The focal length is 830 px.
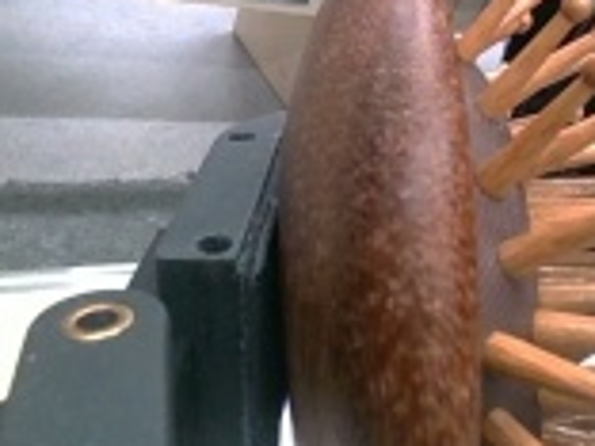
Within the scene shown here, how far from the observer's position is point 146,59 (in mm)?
1836

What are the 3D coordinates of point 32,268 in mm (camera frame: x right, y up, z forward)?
(-382, -63, 1261)

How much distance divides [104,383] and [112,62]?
1791mm

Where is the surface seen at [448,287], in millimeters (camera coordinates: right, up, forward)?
(13, -6, 72)

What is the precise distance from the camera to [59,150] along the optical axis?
59.00 inches

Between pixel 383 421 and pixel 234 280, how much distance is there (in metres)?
0.021

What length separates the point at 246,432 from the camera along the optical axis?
87mm

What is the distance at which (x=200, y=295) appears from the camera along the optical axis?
84 mm

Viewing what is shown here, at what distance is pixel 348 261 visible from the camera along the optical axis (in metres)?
0.075

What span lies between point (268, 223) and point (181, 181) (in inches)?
56.96

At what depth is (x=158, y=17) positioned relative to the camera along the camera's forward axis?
201.7 centimetres

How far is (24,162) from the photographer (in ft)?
4.746

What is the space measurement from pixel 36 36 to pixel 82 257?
27.08 inches

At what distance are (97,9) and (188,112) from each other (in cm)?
43.4

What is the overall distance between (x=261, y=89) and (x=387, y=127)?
1835mm

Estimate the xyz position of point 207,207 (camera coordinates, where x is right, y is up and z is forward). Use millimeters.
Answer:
(-10, 2, 94)

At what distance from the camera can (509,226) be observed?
95mm

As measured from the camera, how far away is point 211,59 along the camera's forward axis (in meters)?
1.925
